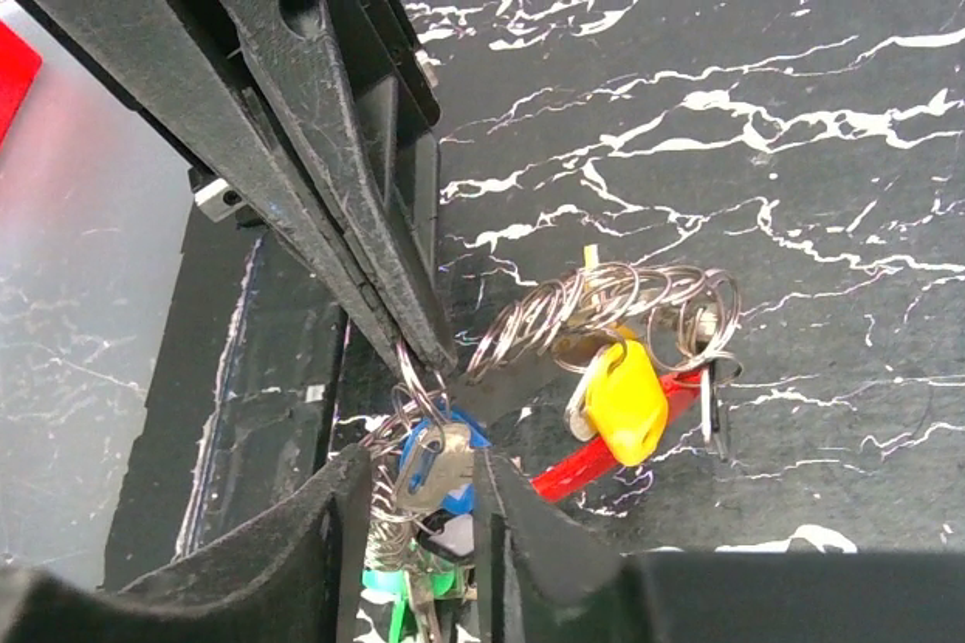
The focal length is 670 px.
[request] From the camera's view, which side of the blue tag at 459,417 faces away from the yellow tag at 623,394, left or right, so a sideways reach there won't hit the yellow tag at 623,394?
[reply] Left
[request] If the yellow tag at 623,394 were exchanged with the blue tag at 459,417, would the yellow tag at 623,394 have to travel rightward in the camera's view?
[reply] No
